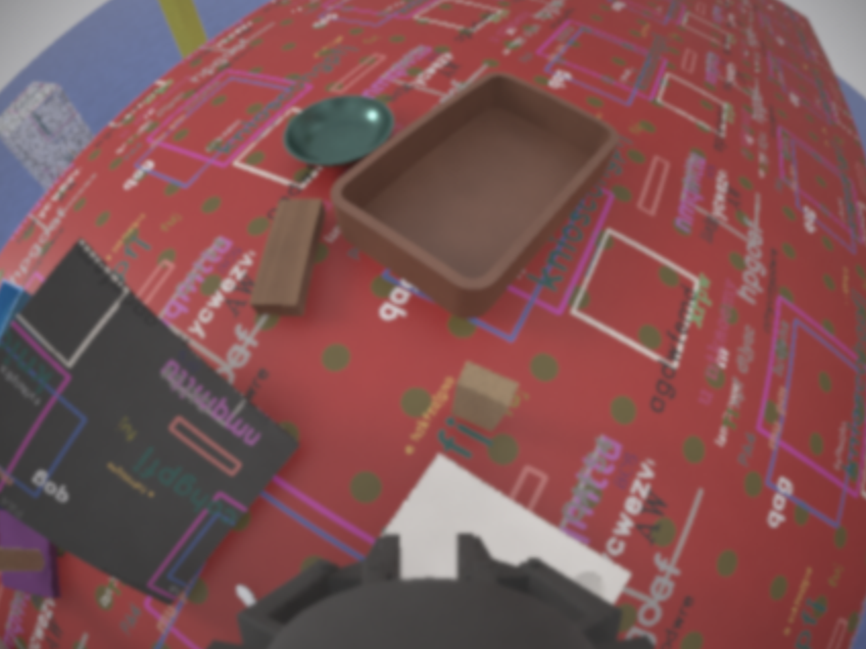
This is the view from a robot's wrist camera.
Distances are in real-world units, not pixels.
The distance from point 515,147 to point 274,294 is 21 cm.
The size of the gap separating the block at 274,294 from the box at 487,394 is 10 cm.
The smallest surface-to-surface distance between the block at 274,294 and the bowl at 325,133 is 3 cm.
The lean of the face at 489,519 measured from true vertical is 90°.
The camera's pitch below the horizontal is 65°.
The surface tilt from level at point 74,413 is 49°.
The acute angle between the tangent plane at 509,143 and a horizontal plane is 0°.
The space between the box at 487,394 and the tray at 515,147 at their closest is 5 cm.
